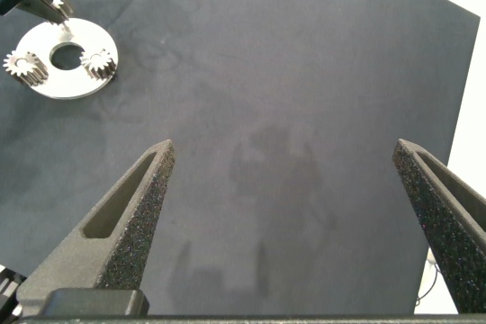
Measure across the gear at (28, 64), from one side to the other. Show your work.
True size ≈ 4.1 cm
Edges: (16, 79), (36, 56)
Size in pixels = √((36 - 16)² + (79 - 56)²) = 30 px
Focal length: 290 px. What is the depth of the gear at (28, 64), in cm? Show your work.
Distance = focal length · true size / size in pixels = 290 · 4.1 / 30 = 39.6 cm
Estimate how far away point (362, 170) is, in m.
0.48
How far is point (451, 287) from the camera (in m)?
0.09
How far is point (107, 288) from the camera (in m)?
0.07
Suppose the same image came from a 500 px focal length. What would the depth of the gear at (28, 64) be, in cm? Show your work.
Distance = focal length · true size / size in pixels = 500 · 4.1 / 30 = 68.3 cm
